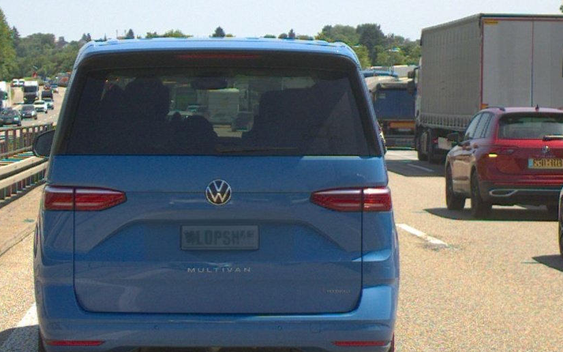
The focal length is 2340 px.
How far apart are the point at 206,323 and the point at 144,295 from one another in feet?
1.09

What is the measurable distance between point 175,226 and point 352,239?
0.87 meters

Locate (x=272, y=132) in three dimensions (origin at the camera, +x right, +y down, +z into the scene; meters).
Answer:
(-0.04, -0.21, 11.46)

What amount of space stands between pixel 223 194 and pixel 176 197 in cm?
23

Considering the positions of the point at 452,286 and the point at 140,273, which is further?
the point at 452,286

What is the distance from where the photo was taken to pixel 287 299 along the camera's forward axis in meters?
11.4

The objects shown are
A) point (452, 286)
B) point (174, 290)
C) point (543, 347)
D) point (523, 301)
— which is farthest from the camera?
point (452, 286)

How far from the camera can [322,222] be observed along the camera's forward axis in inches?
449

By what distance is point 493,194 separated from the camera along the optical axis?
34308 millimetres

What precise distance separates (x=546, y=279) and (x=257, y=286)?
32.0 ft

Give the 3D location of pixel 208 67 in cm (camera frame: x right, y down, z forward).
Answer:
(-36, -53, 1144)

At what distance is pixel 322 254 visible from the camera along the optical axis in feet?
37.5

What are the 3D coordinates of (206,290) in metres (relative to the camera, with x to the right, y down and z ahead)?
(-0.37, 0.56, 11.37)

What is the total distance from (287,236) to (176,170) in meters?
0.63

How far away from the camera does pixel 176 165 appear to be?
37.3 ft

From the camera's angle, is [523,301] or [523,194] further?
[523,194]

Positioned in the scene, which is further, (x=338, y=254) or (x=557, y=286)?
(x=557, y=286)

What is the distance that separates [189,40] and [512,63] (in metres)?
45.3

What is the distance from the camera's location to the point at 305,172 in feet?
37.4

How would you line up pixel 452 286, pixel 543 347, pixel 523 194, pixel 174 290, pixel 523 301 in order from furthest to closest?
1. pixel 523 194
2. pixel 452 286
3. pixel 523 301
4. pixel 543 347
5. pixel 174 290

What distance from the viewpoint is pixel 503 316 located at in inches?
670

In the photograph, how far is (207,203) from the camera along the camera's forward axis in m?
11.3

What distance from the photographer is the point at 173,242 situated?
1139cm
